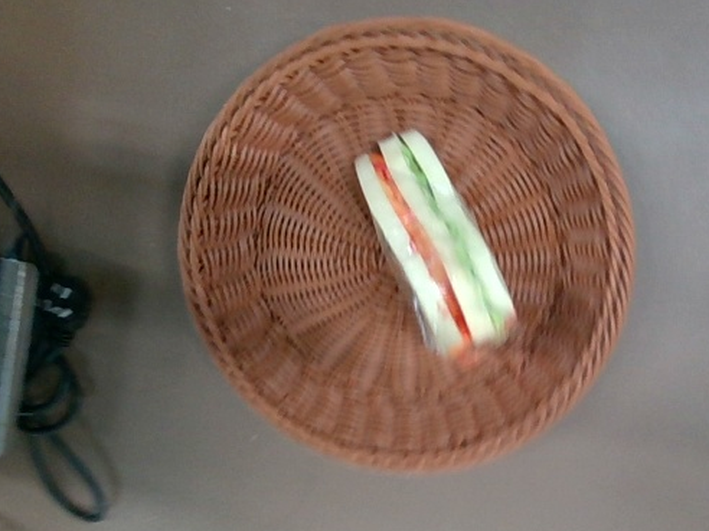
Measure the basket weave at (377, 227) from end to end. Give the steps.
Actual span ≈ 28.7 cm
Endpoints: (204, 141), (611, 345)
Apparent span = √((611 − 204)² + (345 − 141)²) = 455 px
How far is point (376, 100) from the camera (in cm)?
36.5
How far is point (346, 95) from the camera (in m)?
0.357
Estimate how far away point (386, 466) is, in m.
0.411
